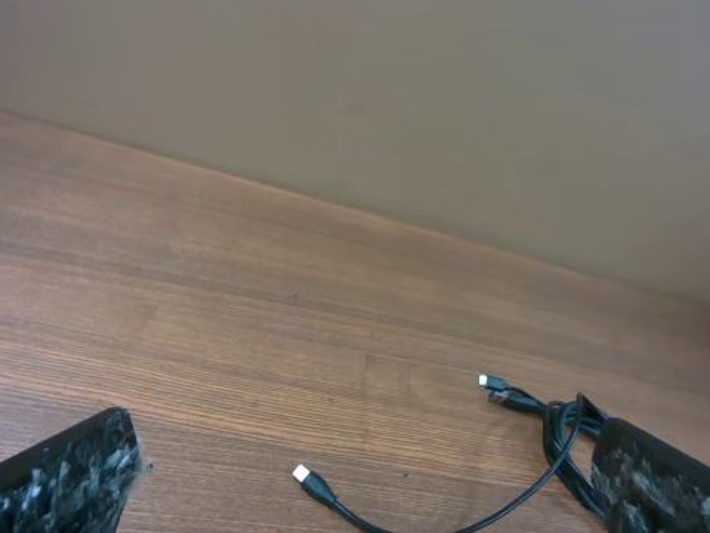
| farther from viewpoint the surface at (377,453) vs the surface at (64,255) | surface at (64,255) |
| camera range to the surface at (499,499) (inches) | 11.9 |
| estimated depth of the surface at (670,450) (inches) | 3.0 |
